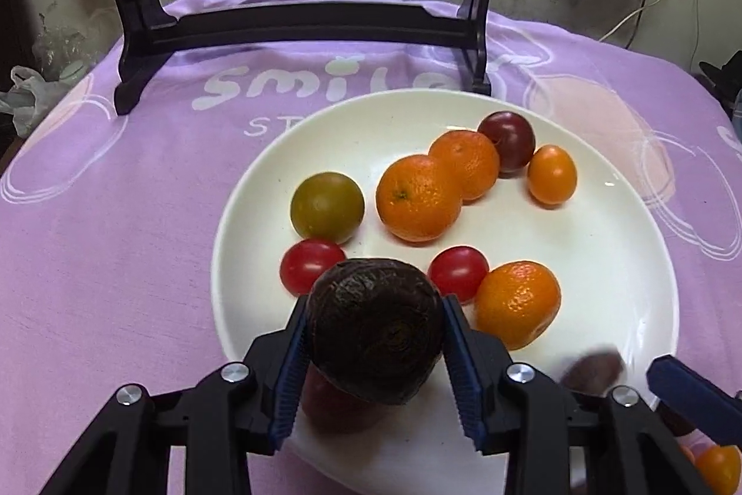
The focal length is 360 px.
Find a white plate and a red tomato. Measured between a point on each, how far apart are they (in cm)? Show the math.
White plate: pixel (602, 243), depth ≈ 20.3 cm
Red tomato: pixel (308, 259), depth ≈ 16.1 cm
Gap in the image plane ≈ 17.9 cm
Depth gap = 20.3 − 16.1 = 4.2 cm
Straight-line distance = √(gap in the image plane² + depth gap²) = √(17.9² + 4.2²) = 18.4 cm
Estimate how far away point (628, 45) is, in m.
0.80
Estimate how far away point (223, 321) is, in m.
0.14
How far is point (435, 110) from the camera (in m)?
0.25
